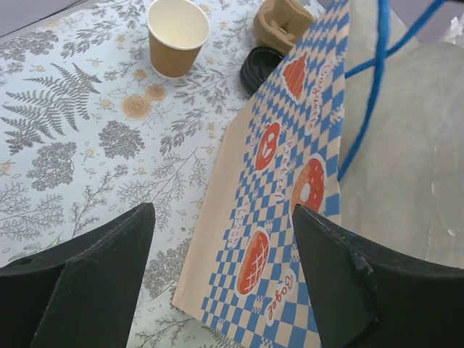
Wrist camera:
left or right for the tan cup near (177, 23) left
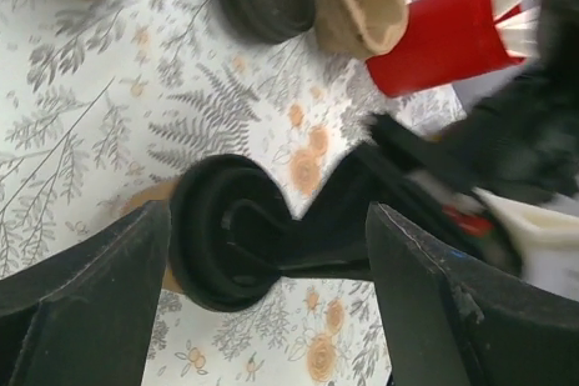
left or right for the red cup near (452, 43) right
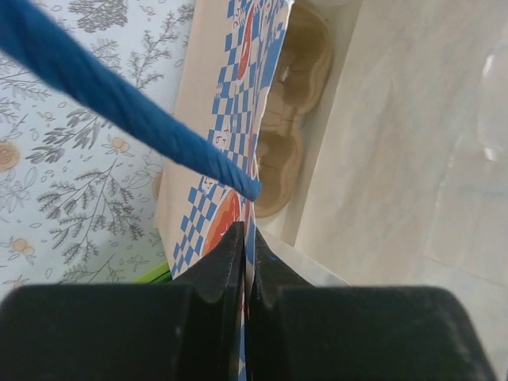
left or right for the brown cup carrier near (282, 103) right
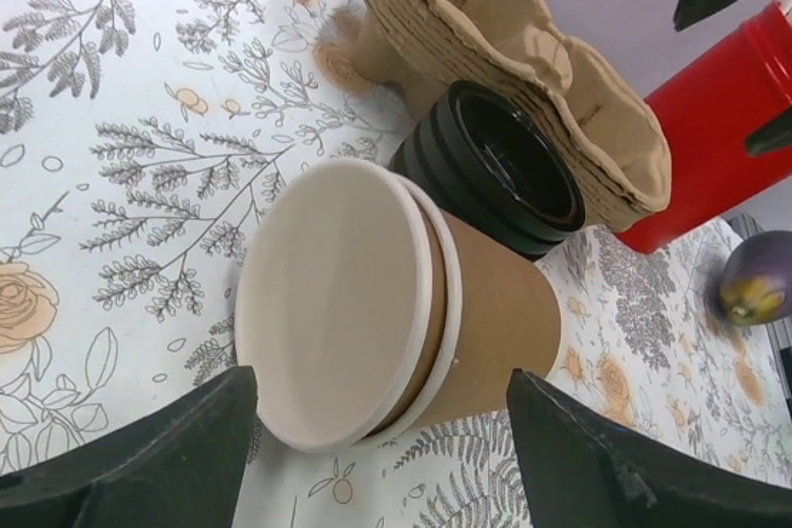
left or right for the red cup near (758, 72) right
